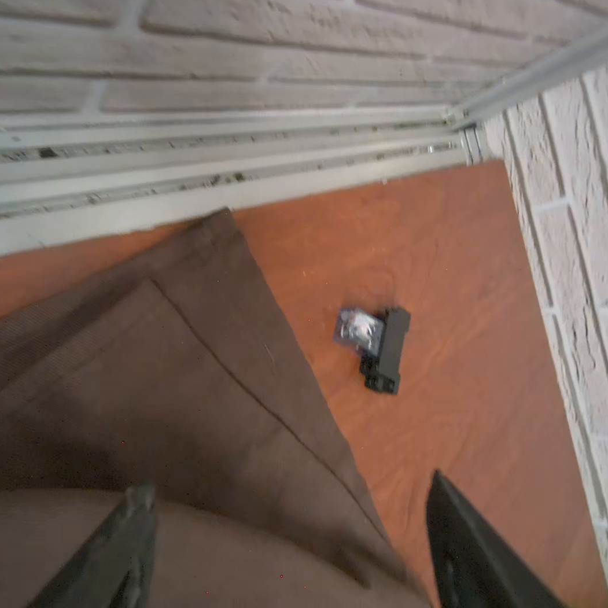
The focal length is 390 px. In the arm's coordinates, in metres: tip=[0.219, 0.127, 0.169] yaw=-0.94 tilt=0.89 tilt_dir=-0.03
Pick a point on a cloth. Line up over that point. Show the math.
Cloth: at (143, 380)
Going straight down, the gripper lands at: (127, 410)
Gap right in the image ≈ 0.008 m
Gap up in the image ≈ 0.015 m
Image right, in the arm's axes = (cos(yaw), sin(yaw)) = (cos(-0.94), sin(-0.94)) = (0.590, -0.808)
Image up, in the arm's axes = (-sin(yaw), cos(yaw)) = (0.808, 0.590)
Move = gap right * image right + gap up * image up = 0.008 * (0.590, -0.808) + 0.015 * (0.808, 0.590) = (0.017, 0.002) m
Target = tip + move = (0.219, 0.127) + (0.017, 0.002) = (0.236, 0.129) m
Length of the move = sqrt(0.017^2 + 0.002^2) = 0.017 m
Already lined up (within 0.02 m)? 0.017 < 0.02, so yes
